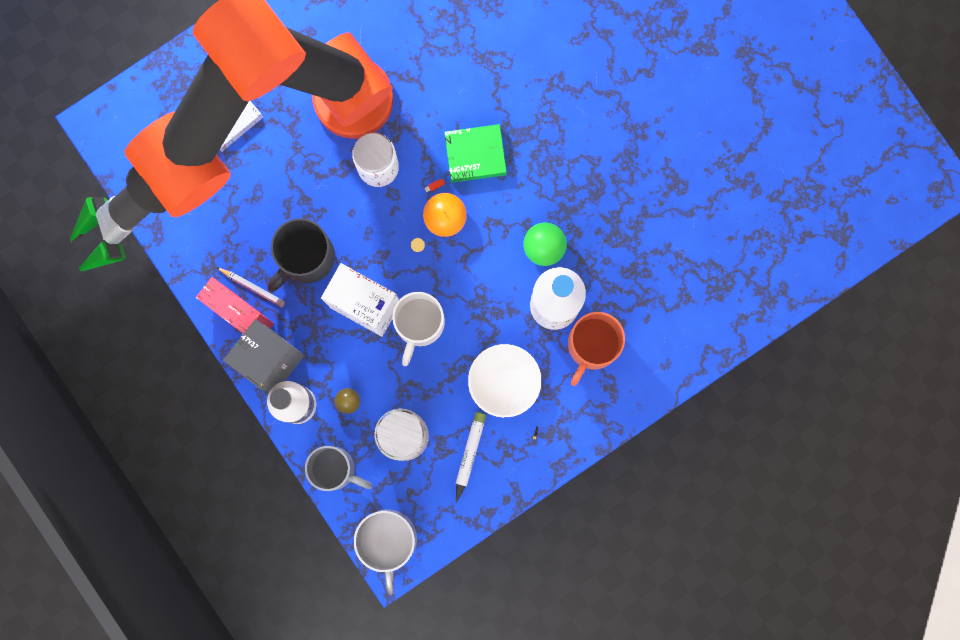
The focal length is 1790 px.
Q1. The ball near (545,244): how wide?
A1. 6 cm.

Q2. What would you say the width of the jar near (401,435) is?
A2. 8 cm.

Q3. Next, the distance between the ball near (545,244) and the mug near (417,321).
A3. 24 cm.

